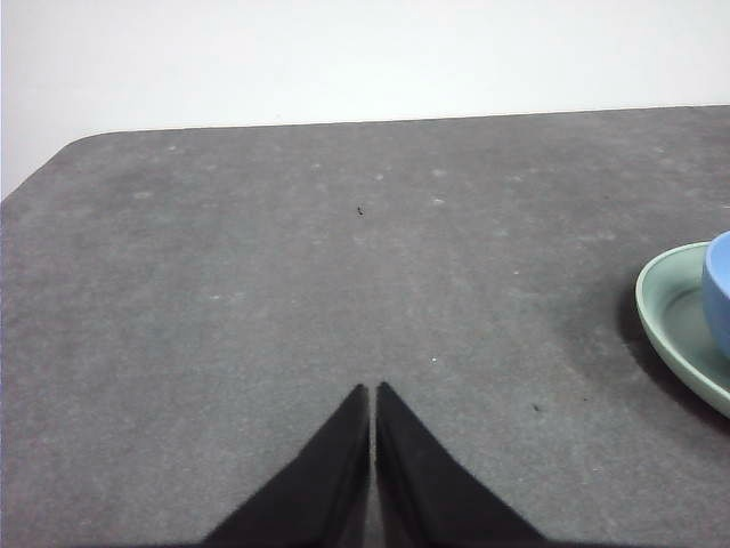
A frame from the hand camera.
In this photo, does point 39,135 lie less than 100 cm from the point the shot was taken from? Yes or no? yes
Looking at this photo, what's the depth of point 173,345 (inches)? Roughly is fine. 13 in
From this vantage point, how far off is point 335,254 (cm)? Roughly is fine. 41 cm
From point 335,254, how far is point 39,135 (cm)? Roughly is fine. 50 cm
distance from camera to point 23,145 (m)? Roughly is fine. 0.67 m
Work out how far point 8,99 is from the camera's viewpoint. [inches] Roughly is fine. 25 in
